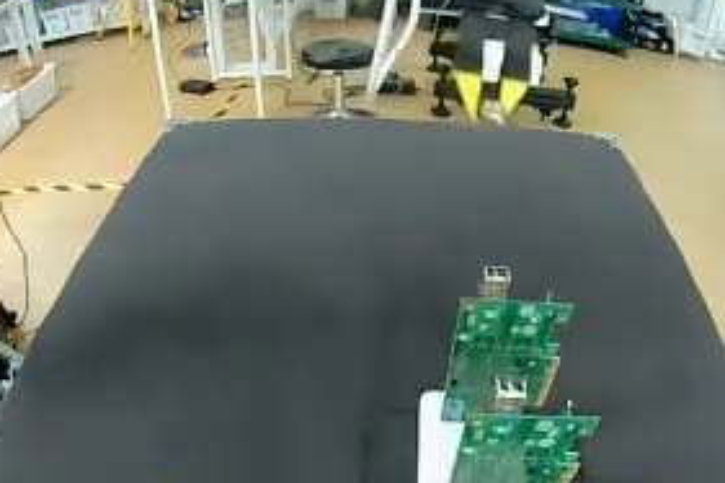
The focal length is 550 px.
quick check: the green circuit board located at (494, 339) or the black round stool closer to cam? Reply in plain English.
Comparing the green circuit board located at (494, 339) with the black round stool, the nearer to the camera is the green circuit board.
